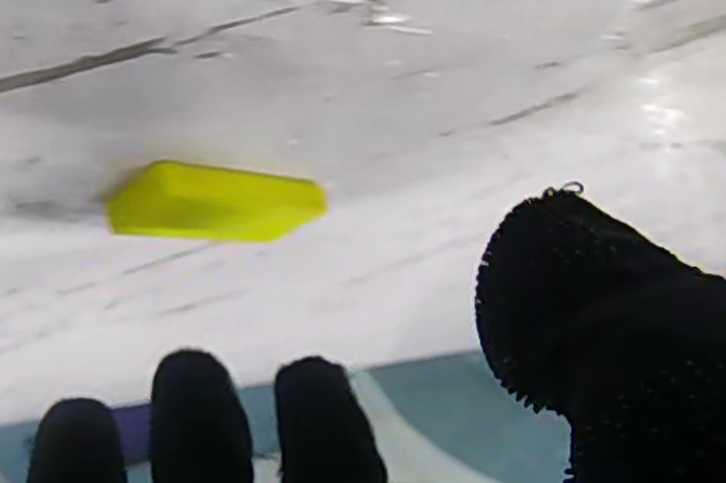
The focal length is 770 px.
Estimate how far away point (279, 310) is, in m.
0.278
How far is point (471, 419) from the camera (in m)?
0.772
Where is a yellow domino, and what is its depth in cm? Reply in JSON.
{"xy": [215, 200], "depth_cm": 14.5}
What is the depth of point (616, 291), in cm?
7.5
